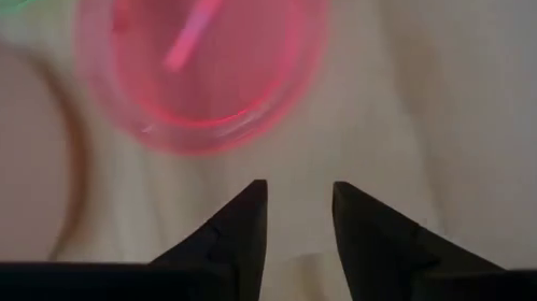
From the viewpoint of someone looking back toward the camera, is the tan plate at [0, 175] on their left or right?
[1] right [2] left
[1]
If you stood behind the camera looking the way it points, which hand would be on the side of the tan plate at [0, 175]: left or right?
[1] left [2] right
[1]
